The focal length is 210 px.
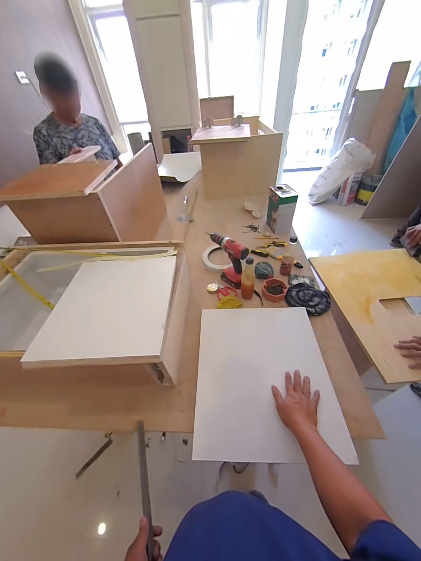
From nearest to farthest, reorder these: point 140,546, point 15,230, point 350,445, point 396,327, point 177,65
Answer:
point 140,546, point 350,445, point 396,327, point 15,230, point 177,65

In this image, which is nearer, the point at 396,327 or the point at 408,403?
the point at 396,327

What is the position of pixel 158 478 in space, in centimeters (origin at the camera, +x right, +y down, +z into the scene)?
(-27.2, 104.6, 111.0)

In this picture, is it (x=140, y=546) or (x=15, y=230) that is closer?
(x=140, y=546)

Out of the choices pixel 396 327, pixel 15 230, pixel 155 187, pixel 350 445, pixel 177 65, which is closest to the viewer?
pixel 350 445

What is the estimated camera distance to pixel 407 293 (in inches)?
36.33

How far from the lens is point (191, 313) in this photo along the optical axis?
86.6 cm

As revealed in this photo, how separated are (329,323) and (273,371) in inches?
12.26

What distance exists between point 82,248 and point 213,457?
0.84 metres

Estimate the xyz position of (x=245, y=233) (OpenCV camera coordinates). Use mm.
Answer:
(213, -284, 1269)

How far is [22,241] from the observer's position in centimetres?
188.6

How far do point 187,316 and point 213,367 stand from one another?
9.06 inches

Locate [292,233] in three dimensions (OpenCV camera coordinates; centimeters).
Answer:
(49.6, -28.6, 126.8)

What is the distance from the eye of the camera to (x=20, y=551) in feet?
3.62

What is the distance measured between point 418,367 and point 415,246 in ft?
2.25

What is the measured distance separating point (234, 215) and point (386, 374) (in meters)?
1.11

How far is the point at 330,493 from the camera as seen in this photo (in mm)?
389

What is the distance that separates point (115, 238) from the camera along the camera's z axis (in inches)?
35.67

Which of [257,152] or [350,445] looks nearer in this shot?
[350,445]

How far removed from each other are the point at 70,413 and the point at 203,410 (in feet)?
1.44

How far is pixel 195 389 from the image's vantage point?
0.67 meters

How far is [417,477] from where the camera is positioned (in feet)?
3.73

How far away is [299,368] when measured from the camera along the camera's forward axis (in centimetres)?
67.3
